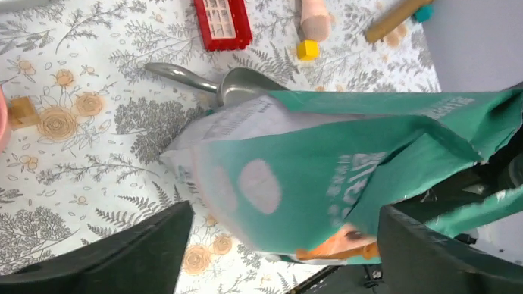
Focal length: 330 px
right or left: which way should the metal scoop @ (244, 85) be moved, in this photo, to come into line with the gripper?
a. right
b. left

a.

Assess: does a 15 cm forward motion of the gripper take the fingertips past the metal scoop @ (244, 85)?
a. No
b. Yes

a.

